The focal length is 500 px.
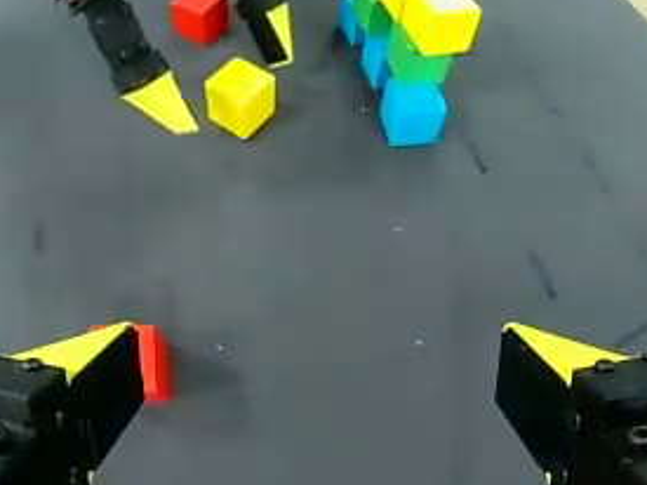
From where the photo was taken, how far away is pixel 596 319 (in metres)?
0.250

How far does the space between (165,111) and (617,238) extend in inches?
10.88

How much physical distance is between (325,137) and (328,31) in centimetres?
10.2

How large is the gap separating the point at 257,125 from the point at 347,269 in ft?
0.336

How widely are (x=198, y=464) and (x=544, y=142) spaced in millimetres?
283

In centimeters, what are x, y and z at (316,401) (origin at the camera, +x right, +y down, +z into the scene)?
(-0.4, 7.4, 22.3)

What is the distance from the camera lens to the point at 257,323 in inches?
9.40

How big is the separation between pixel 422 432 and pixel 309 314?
7.9cm

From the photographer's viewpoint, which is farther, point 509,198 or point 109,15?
point 509,198

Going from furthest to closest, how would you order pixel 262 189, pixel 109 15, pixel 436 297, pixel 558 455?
pixel 262 189 → pixel 436 297 → pixel 109 15 → pixel 558 455

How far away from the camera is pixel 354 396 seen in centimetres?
22.5

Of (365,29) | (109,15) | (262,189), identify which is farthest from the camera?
(365,29)

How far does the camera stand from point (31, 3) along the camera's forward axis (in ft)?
1.112

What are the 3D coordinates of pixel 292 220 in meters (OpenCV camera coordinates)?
(-0.016, -0.012, 0.267)

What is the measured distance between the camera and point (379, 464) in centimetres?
21.0

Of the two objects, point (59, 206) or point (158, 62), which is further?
point (59, 206)

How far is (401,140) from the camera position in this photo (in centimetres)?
29.1

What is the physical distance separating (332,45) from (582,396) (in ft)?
1.027

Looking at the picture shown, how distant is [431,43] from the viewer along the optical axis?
24.3 centimetres

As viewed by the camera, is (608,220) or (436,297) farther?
(608,220)

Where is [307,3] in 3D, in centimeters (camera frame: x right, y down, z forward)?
(-1.4, -18.5, 35.7)

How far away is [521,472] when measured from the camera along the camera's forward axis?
8.27 inches

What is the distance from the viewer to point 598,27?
15.13 inches
